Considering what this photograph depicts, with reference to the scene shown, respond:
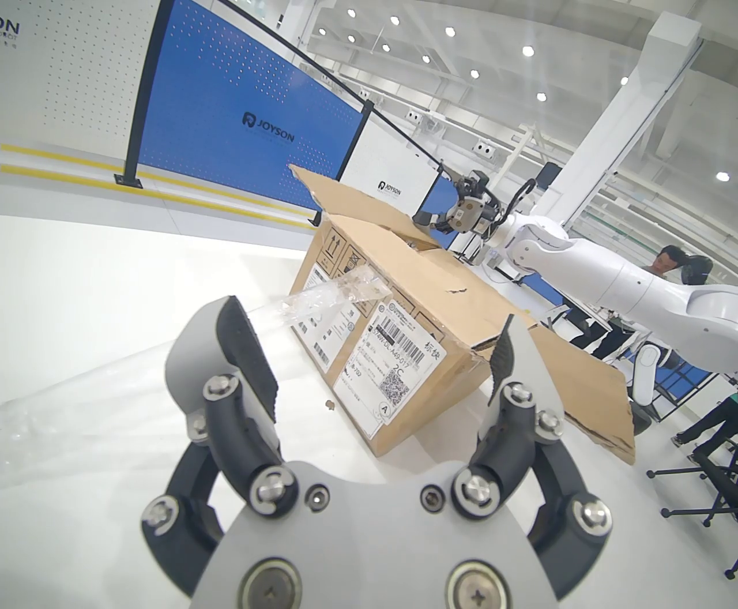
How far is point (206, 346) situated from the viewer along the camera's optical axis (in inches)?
3.31

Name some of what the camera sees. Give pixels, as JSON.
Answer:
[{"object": "tall white column", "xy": [635, 115]}]

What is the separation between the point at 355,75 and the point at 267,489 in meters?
7.79

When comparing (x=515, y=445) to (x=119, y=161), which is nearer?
(x=515, y=445)

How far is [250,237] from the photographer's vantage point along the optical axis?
6.249 feet

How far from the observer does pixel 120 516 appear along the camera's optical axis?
0.531 ft

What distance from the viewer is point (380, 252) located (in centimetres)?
31.4

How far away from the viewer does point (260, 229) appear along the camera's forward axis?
2093mm

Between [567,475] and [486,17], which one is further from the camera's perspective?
[486,17]

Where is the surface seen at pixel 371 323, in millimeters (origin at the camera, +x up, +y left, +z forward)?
(-19, 4, 292)

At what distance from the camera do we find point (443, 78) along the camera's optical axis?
6.09m

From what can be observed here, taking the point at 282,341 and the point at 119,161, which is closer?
the point at 282,341

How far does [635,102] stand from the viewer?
3518 millimetres

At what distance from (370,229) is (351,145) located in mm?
2478

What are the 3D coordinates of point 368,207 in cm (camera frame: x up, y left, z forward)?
(15.1, 1.1, 42.7)

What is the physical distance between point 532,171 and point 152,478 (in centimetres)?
730.2

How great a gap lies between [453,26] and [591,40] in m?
2.55

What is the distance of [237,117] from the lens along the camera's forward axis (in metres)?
1.77
